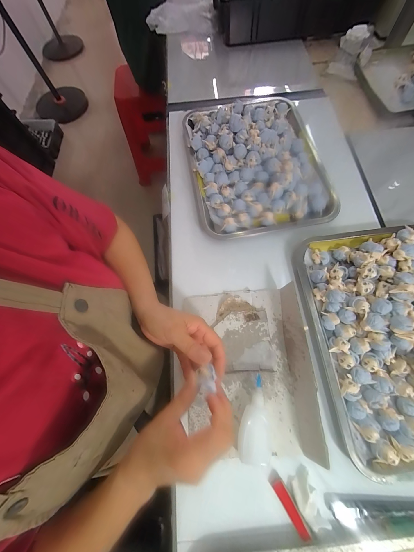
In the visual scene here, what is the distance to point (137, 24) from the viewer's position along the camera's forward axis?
0.798 meters

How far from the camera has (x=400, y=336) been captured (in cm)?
26.7

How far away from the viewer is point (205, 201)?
415mm

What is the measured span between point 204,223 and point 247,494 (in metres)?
0.436

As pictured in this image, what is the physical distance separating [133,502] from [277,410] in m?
0.198

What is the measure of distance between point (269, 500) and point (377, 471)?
143mm

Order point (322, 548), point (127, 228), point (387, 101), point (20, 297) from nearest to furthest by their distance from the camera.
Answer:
1. point (20, 297)
2. point (322, 548)
3. point (127, 228)
4. point (387, 101)

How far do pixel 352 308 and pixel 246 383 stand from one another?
0.647 ft

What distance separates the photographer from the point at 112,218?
35.5cm

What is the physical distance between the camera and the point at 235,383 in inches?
11.69

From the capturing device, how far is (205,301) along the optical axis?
13.76 inches

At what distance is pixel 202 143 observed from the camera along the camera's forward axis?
44.0 centimetres

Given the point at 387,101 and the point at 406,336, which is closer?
the point at 406,336

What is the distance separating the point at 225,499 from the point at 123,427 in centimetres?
17.7

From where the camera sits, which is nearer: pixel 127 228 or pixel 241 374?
pixel 241 374

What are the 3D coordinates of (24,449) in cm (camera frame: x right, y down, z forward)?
(-15.1, 14.5, 17.0)

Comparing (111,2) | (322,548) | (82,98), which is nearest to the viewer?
(322,548)

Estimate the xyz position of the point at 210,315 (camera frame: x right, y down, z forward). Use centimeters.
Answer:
(0.8, 6.8, 34.2)

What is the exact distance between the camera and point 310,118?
57.4 centimetres

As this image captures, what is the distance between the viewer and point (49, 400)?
19.4cm

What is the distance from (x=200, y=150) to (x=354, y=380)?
0.492 m

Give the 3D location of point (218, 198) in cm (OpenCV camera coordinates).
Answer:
(2.6, -14.7, 40.4)

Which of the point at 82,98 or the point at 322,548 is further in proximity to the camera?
the point at 82,98
